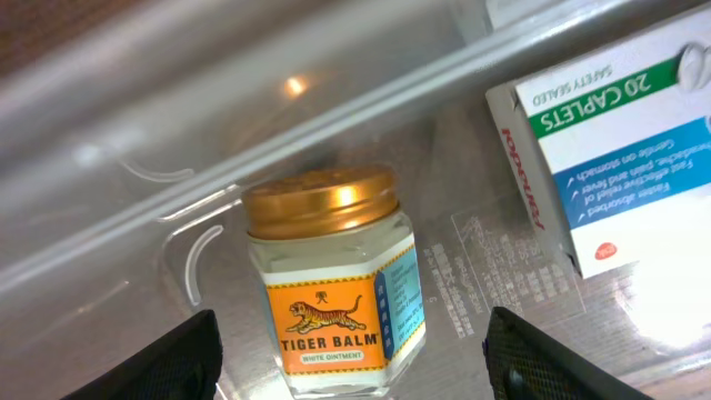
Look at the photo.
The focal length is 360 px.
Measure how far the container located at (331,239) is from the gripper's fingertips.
1.0 in.
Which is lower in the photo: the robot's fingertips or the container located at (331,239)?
The robot's fingertips.
